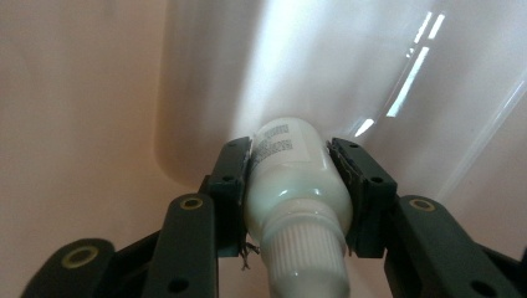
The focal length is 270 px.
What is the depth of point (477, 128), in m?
0.12
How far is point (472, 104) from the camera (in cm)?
11.1
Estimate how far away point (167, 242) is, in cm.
5.8
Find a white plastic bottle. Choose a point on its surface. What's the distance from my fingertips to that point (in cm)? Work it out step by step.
Where the fingertips would meet: pixel (284, 164), depth: about 11.2 cm
White plastic bottle: pixel (297, 207), depth: about 6.9 cm
Forward = object depth - fingertip depth = 6.9 - 11.2 = -4.3 cm
Right of the fingertips: about 0.0 cm
Down from the fingertips: about 0.9 cm
Total distance = sqrt(forward^2 + right^2 + down^2) = sqrt((-4.3)^2 + 0.0^2 + 0.9^2) = 4.4 cm
